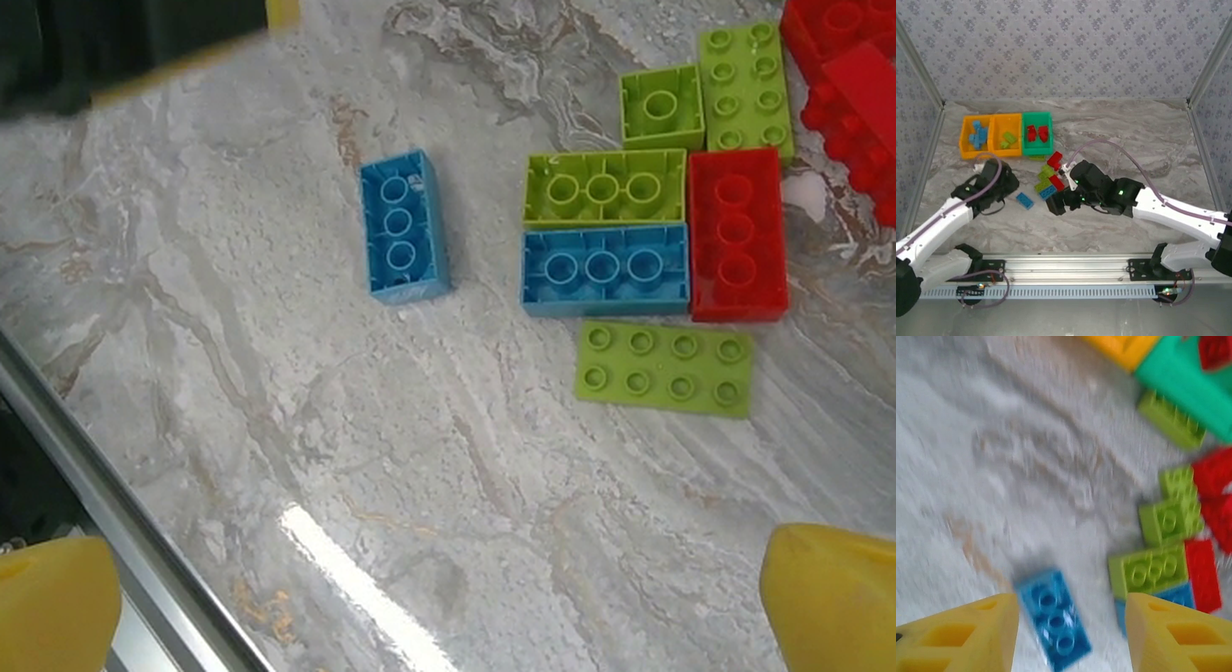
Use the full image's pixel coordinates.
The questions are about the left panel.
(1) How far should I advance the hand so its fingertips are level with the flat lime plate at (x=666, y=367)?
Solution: Close to 15.0 cm.
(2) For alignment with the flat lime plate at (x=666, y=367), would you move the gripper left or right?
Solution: Right, I think.
